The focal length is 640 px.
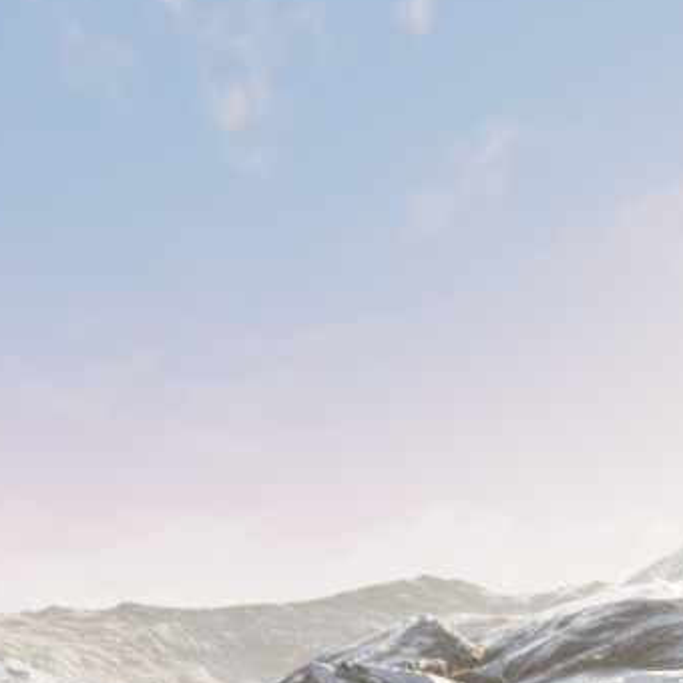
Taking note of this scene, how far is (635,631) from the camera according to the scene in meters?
25.2

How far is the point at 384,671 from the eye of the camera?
2094cm

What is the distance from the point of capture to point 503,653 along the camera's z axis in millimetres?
28192

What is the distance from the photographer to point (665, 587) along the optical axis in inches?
1153

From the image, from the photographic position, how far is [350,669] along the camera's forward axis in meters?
21.3

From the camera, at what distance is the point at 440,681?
20.7 meters

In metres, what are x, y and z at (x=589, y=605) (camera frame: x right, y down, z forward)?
(11.50, 12.57, 28.75)

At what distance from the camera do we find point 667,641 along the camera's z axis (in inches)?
972

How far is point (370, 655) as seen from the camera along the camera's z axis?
2503 centimetres

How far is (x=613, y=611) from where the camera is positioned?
27.0 meters
